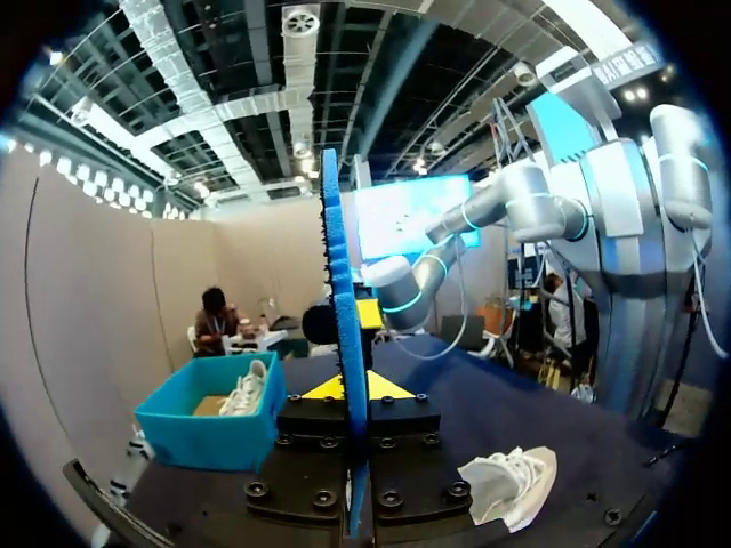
How far is the insole near (352, 345) from me, looking through this camera? [m] Tell me briefly.
It's 0.08 m away.

Find the depth of the spot at pixel (486, 462). [m] Tell me briefly.
Close to 0.16 m.

Which has the lower depth value, the spot at pixel (303, 127) or the spot at pixel (158, 238)? Tell me briefly.
The spot at pixel (158, 238) is closer.

